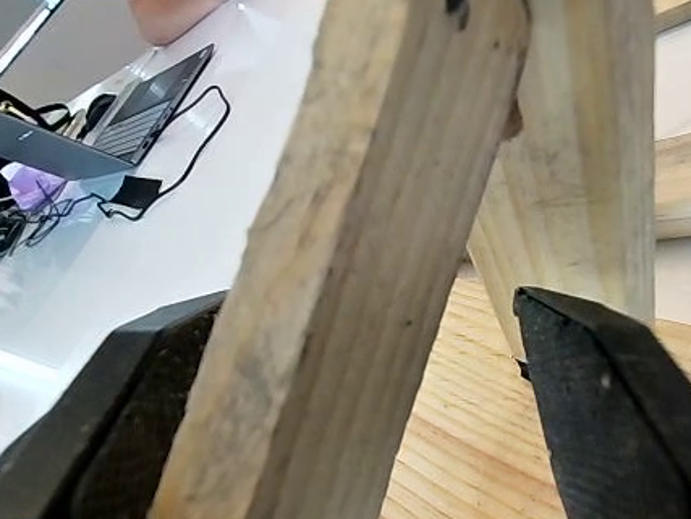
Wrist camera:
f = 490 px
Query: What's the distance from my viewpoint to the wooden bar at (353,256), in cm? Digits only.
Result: 5.5
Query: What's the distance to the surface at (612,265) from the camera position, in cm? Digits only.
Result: 10.9
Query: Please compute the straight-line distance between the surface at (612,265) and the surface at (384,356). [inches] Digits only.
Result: 2.8
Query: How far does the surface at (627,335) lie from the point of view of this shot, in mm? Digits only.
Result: 67
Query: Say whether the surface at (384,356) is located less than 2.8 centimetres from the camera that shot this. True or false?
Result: false
